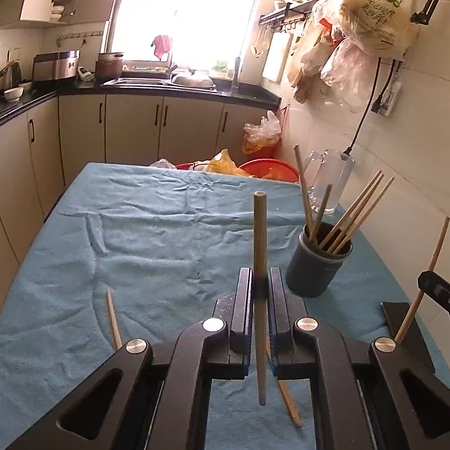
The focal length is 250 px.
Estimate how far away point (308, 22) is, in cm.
107.8
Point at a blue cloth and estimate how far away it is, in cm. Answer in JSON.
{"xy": [168, 239], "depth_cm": 41.3}
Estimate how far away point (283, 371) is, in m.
0.066
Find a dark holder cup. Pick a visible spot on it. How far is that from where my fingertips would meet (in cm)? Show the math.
Where the fingertips would meet: pixel (259, 275), depth ~ 13.1 cm
Dark holder cup: pixel (313, 268), depth ~ 35.4 cm
Ahead = object depth - fingertip depth = 35.4 - 13.1 = 22.3 cm
Right of the fingertips ~ 7.8 cm
Down from the fingertips ~ 5.1 cm
Distance = sqrt(ahead**2 + right**2 + down**2) = sqrt(22.3**2 + 7.8**2 + 5.1**2) = 24.2 cm
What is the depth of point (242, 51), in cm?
166.1
